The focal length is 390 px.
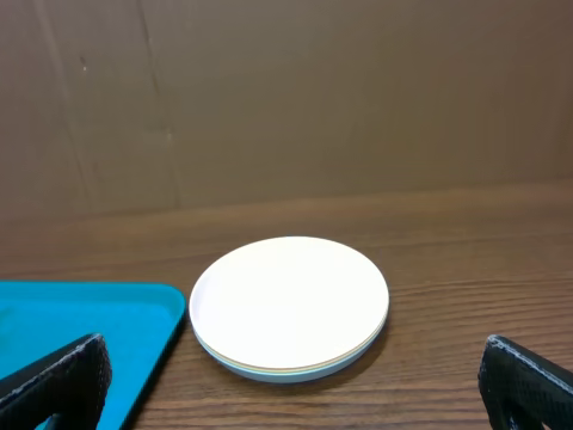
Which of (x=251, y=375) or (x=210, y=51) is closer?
(x=251, y=375)

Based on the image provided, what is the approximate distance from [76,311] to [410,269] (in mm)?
363

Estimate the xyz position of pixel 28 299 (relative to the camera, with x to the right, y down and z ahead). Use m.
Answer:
(-0.292, 0.095, 0.438)

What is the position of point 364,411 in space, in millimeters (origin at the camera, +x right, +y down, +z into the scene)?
(57, 142, 279)

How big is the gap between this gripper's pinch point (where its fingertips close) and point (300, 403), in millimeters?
223

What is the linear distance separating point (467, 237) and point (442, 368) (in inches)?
8.73

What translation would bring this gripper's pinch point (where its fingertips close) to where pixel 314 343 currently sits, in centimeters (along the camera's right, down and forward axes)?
(2.3, 7.6, 23.7)

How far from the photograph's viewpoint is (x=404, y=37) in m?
0.538

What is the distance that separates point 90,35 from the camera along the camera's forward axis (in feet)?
1.780

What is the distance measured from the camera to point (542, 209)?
0.524m

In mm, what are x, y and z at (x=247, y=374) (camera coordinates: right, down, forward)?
(-30, 125, 303)

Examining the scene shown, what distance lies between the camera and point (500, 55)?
0.546m

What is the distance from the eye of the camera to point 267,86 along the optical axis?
1.866ft

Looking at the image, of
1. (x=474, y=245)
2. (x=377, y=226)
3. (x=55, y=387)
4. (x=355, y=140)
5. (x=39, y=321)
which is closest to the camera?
(x=55, y=387)

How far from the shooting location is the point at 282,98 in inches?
22.67

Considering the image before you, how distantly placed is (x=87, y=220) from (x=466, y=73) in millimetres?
628

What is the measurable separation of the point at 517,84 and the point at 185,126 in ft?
1.640

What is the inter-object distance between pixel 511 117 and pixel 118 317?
60.4 cm

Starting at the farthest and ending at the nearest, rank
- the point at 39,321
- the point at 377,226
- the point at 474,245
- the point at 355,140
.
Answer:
the point at 355,140, the point at 377,226, the point at 474,245, the point at 39,321

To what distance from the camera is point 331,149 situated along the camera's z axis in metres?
0.607

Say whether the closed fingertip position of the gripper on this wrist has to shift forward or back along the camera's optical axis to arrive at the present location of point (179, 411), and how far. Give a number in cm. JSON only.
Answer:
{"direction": "forward", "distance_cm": 19.9}

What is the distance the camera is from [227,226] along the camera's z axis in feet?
1.865

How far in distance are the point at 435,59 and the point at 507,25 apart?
10.5cm

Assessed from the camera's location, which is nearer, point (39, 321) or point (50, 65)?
point (39, 321)

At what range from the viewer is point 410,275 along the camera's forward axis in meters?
0.421

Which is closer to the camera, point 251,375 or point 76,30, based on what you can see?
point 251,375

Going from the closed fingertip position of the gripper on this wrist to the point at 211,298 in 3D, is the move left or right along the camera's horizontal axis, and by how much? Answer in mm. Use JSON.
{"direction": "left", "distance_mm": 74}
